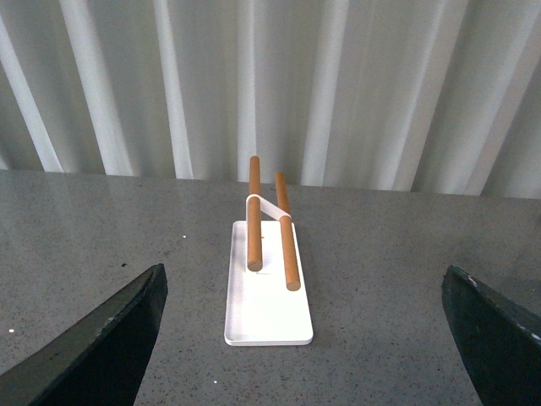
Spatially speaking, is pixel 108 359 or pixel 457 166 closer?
pixel 108 359

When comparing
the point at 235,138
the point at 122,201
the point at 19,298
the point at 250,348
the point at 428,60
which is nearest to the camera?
the point at 250,348

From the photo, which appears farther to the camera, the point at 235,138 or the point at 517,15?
the point at 235,138

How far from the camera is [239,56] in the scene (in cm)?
62.1

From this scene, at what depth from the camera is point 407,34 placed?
589mm

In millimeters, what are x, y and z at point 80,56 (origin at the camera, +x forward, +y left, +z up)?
(621, 352, 282)

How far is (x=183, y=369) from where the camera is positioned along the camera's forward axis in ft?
1.20

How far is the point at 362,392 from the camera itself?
35.0 cm

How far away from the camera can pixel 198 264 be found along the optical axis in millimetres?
514

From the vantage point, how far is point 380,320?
1.421ft

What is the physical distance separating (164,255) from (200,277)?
0.08 m

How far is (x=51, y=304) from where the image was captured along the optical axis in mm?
438

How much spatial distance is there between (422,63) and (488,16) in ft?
0.40

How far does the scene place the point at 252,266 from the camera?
1.059 feet

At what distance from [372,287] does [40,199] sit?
644 mm

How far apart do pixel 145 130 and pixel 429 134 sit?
614 millimetres

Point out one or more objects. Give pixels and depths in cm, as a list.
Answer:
- wall (355, 85): 63.5 cm

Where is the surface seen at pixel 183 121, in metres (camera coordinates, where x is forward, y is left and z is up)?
(0.682, 0.176, 0.176)
